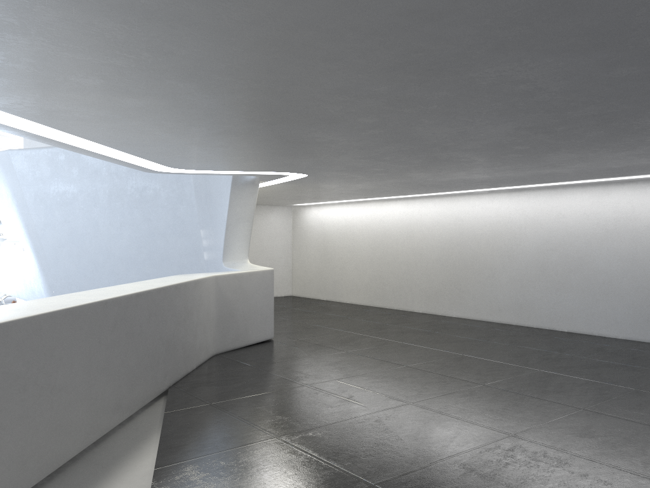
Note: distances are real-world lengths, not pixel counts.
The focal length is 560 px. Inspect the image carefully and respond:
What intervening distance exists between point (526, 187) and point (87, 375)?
12422 millimetres

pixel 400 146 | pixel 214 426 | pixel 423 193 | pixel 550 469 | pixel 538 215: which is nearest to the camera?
pixel 550 469

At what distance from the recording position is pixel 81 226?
64.2ft

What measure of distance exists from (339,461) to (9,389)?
3.37 metres

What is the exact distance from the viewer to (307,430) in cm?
714

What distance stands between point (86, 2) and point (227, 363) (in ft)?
27.8

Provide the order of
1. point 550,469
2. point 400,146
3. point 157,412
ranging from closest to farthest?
point 550,469 < point 157,412 < point 400,146

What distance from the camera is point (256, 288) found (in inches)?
512

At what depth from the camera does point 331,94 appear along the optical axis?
18.7 feet

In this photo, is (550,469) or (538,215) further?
(538,215)

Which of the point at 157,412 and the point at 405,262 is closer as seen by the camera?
the point at 157,412

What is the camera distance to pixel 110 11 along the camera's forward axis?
11.5 ft

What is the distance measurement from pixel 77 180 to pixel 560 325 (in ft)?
53.1

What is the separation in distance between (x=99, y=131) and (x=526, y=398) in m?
7.19

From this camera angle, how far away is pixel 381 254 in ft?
66.2

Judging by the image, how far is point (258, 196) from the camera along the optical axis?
61.7 feet

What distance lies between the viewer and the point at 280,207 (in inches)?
943

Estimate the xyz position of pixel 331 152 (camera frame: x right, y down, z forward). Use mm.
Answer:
(102, -1549, 9507)

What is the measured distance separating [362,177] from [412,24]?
30.3 feet

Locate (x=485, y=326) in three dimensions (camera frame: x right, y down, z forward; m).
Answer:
(4.49, 2.31, 15.69)

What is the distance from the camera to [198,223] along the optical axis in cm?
1735

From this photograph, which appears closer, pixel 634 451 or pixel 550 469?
pixel 550 469

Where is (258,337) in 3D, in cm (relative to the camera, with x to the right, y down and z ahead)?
(-156, 216, 1308)
